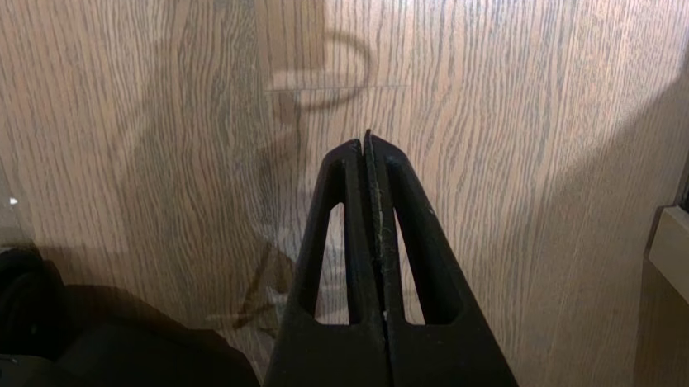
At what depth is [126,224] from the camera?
0.507m

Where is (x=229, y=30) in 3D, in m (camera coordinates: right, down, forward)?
(-0.095, -0.134, 0.426)

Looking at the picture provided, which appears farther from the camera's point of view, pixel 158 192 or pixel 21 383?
pixel 158 192

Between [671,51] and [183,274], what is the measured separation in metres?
0.487

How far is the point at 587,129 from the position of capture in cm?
48.4

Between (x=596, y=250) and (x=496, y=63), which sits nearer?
(x=496, y=63)

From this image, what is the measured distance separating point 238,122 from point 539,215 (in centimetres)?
29.9

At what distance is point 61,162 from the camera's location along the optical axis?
1.563 feet

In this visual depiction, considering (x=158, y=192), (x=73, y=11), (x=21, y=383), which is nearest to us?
(x=21, y=383)

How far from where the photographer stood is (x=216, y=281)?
21.22 inches

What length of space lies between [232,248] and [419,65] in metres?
0.248

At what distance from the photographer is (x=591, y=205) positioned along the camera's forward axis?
1.711 feet

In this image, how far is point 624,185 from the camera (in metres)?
0.513

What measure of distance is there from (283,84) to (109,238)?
0.769 ft

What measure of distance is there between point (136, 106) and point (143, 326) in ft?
0.808

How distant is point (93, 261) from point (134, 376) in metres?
0.134

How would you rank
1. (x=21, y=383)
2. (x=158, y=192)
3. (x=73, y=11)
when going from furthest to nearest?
1. (x=158, y=192)
2. (x=73, y=11)
3. (x=21, y=383)

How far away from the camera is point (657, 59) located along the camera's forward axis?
1.493 ft

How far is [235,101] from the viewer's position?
0.455 meters

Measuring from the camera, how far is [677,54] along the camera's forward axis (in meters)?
0.454

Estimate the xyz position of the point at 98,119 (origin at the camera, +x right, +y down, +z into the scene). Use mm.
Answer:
(-217, -66, 458)

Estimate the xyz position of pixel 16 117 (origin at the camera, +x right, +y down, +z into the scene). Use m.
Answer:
(-0.292, -0.067, 0.456)

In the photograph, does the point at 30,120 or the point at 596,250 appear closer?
the point at 30,120
